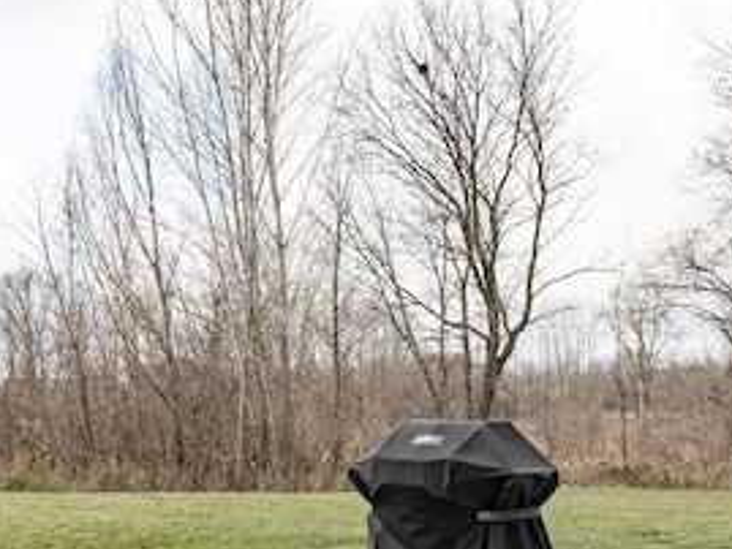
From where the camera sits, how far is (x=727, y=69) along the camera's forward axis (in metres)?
16.1

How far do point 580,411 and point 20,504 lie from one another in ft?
45.7

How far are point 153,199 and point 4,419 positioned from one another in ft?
15.2

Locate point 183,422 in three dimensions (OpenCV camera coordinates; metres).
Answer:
(-3.03, 2.45, 14.28)

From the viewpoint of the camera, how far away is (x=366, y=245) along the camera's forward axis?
16189 millimetres

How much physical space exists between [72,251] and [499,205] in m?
7.48

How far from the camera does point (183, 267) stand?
1480 cm

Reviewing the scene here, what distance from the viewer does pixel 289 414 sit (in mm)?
14513

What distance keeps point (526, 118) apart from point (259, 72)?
4.59 meters

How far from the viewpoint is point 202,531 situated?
813 centimetres

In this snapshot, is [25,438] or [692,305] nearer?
[25,438]

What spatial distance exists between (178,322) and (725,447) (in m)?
10.1

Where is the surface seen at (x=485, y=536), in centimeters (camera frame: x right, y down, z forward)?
(57, 127, 428)

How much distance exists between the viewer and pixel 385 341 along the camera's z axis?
1665 centimetres

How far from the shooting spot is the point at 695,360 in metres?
18.5

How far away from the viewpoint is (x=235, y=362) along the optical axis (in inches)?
570

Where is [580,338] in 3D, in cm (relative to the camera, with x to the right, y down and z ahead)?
(499, 158, 2191)

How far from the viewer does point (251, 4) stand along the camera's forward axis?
15.1m

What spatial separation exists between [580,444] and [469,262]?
4.90 m
